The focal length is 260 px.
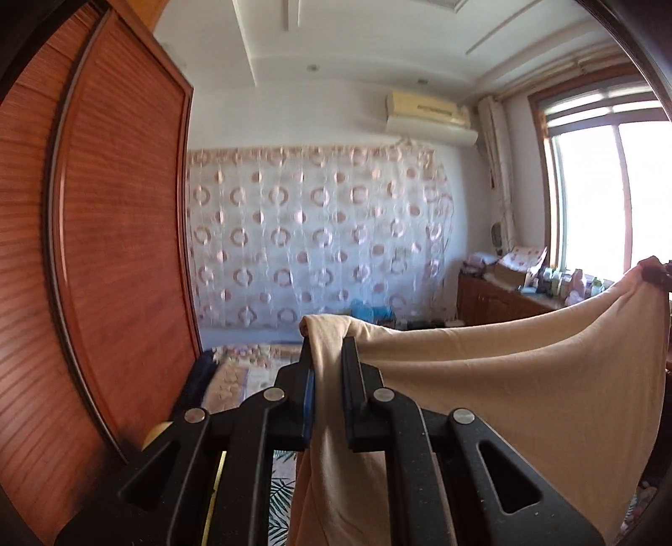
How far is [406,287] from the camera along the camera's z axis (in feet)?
6.836

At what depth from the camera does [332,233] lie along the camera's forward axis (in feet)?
6.362

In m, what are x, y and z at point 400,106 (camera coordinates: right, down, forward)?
(0.558, -1.382, 1.645)

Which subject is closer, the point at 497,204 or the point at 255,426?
the point at 255,426

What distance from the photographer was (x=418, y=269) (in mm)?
2062

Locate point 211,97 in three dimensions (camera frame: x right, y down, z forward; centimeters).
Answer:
(-98.9, -155.4, 160.1)

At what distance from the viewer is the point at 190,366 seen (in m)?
0.967

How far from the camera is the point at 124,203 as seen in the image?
54.7 cm

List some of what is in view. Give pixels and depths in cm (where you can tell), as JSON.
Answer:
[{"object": "beige garment", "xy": [525, 386]}, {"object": "wooden wardrobe", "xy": [117, 252], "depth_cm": 53.3}]

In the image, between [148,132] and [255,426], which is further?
[148,132]

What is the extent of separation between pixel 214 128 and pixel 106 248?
66.49 inches

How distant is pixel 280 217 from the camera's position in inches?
73.30

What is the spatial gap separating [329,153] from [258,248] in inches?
35.63

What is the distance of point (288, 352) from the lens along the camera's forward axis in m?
1.281

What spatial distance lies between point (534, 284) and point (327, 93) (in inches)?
86.04

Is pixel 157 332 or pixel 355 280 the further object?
pixel 355 280

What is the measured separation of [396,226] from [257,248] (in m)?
1.086

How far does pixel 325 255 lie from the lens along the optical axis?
1.965 metres
